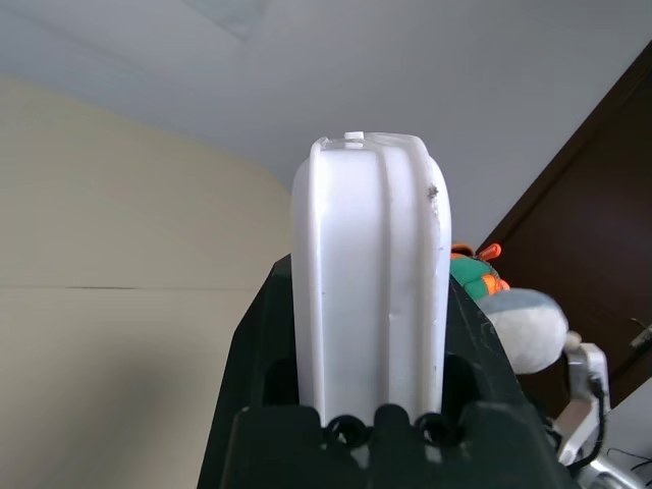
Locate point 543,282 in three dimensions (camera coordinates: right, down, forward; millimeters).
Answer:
(1134, 184, 2093)

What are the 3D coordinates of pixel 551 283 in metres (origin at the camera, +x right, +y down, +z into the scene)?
(1.162, 0.187, 2.067)

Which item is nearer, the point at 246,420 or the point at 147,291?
the point at 246,420

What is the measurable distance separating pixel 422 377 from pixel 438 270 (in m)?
0.020

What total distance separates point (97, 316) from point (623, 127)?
231.4 centimetres

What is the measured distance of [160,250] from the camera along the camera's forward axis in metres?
0.558

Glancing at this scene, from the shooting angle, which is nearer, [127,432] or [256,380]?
[256,380]

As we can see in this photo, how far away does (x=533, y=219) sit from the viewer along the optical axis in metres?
2.130

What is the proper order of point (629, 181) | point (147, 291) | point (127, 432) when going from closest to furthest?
1. point (127, 432)
2. point (147, 291)
3. point (629, 181)

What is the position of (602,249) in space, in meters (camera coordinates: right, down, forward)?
(1.345, 0.008, 1.947)

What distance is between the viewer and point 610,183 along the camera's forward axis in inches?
76.15

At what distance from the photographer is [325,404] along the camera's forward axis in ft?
0.243

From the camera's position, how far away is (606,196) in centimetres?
194.5

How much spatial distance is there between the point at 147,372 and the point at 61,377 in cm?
7.3

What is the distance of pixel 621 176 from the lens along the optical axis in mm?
1911

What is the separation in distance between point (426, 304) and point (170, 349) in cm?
40.6

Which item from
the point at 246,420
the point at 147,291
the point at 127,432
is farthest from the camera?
the point at 147,291

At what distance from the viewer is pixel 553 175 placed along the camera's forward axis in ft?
6.667

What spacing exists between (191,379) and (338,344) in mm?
379

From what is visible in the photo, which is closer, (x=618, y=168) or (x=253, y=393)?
(x=253, y=393)

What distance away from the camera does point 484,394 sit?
6.9 cm

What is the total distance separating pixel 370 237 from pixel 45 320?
388 mm

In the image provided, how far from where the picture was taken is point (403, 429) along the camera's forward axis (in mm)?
62
